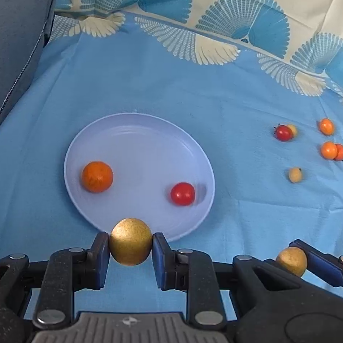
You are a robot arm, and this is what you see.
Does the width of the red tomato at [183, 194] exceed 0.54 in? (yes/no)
Yes.
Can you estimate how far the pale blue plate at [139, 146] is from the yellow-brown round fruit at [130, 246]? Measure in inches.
Approximately 9.8 in.
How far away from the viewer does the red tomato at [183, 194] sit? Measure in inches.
Approximately 12.7 in.
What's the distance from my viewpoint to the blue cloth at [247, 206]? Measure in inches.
Approximately 13.9 in.
